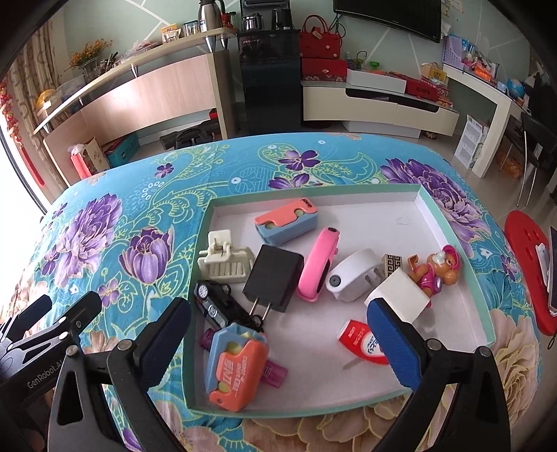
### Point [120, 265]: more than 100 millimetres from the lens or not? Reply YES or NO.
YES

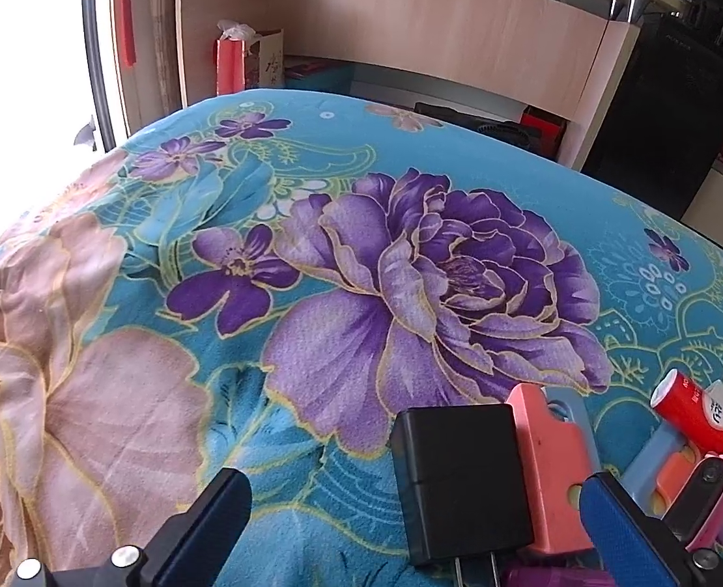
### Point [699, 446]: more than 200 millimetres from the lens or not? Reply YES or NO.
NO

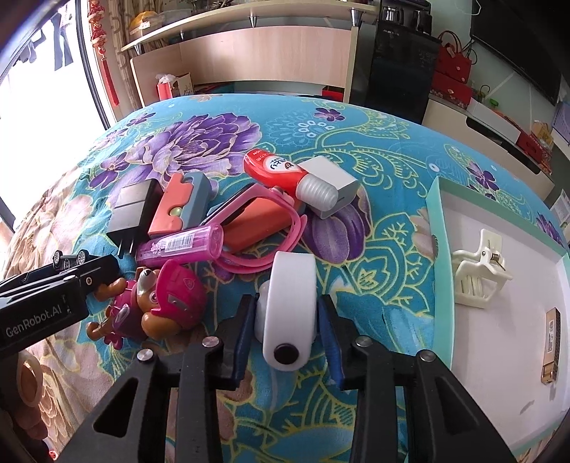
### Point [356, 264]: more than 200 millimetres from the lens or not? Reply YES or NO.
NO

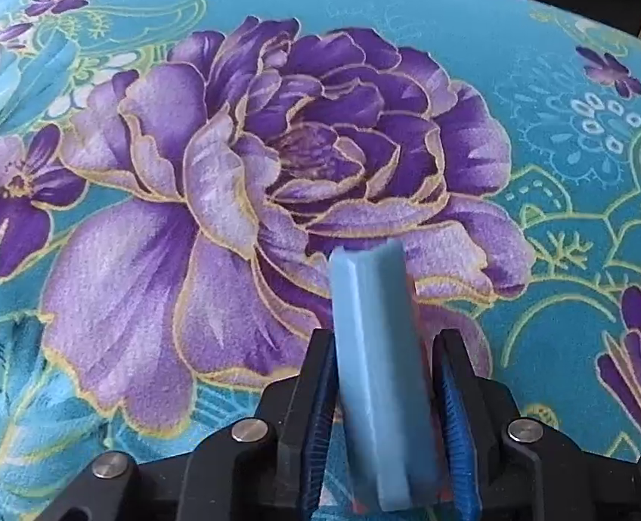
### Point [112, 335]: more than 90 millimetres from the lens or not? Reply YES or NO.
YES

